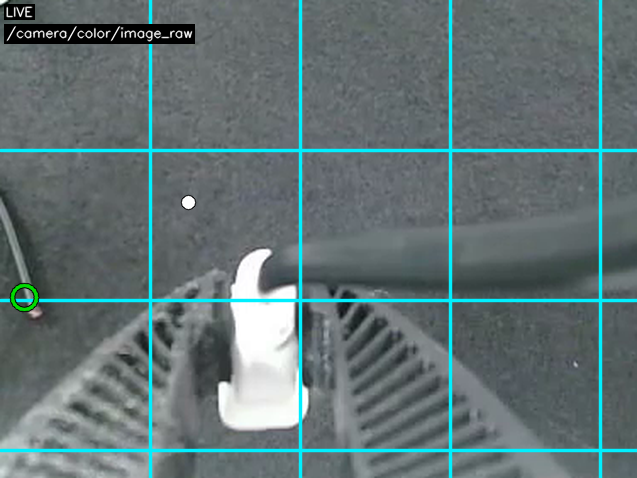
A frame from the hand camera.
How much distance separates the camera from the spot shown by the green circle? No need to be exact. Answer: ~21 cm
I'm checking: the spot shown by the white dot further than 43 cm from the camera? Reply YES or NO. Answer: NO
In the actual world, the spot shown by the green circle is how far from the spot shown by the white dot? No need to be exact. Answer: ~5 cm
